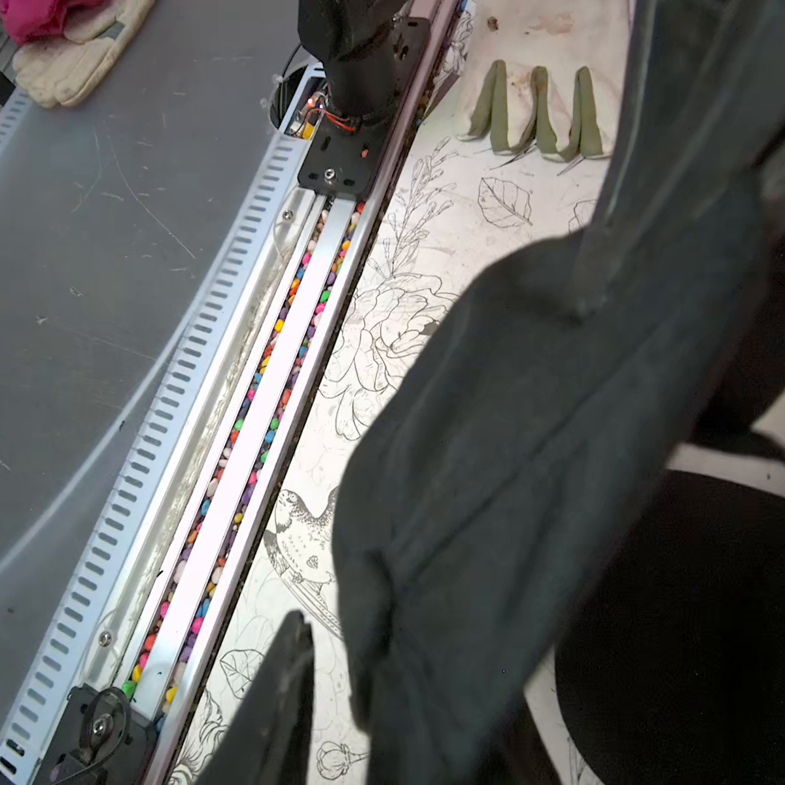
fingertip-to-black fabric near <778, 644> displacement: 19.7 centimetres to the right, 10.5 centimetres down, 7.3 centimetres forward.
